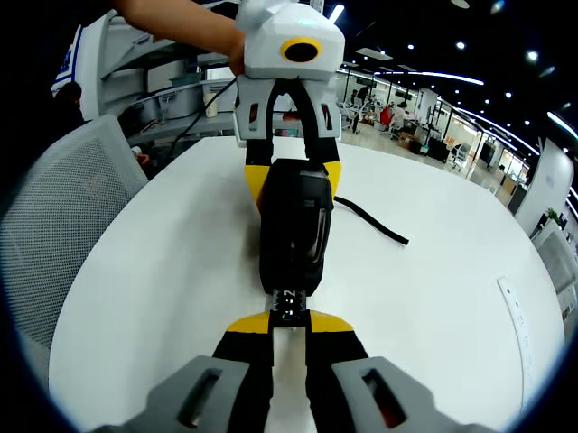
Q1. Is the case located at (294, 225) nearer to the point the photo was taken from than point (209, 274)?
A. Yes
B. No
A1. A

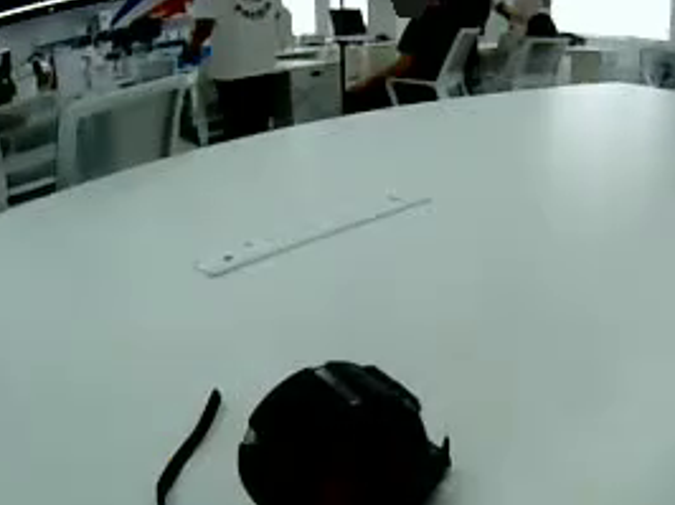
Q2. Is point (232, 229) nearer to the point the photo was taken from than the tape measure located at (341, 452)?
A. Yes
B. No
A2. B

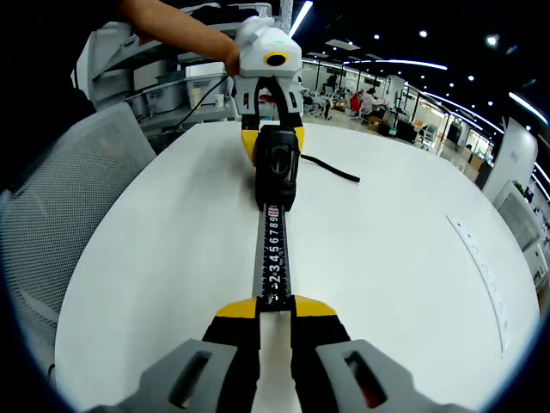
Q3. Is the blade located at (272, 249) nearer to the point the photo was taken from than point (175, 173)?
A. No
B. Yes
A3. B

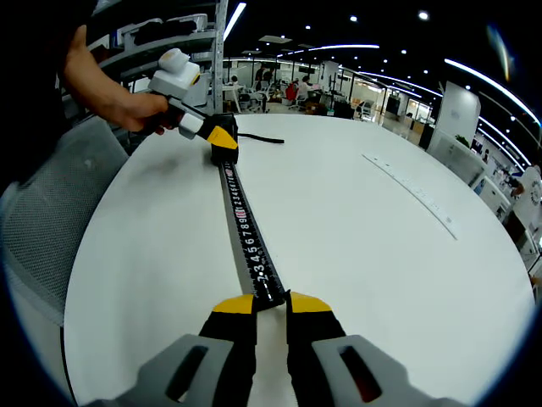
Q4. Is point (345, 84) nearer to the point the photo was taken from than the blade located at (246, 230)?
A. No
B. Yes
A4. A

